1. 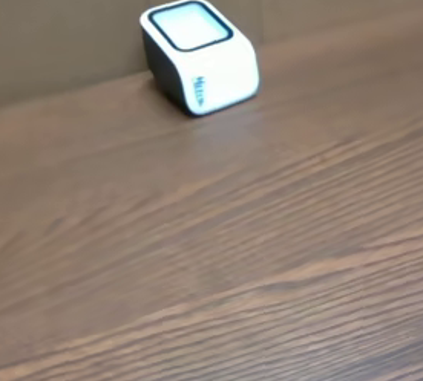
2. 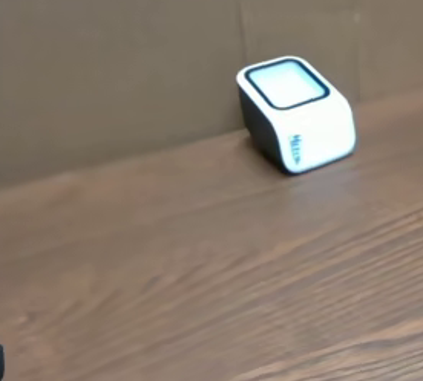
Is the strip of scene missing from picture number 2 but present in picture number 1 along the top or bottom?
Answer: bottom
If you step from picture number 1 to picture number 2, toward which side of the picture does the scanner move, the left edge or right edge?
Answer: right edge
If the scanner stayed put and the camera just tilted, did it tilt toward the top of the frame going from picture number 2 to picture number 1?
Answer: no
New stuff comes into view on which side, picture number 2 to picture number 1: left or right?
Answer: right
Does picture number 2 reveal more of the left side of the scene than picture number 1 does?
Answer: yes
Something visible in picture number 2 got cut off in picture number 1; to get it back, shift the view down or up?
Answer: up
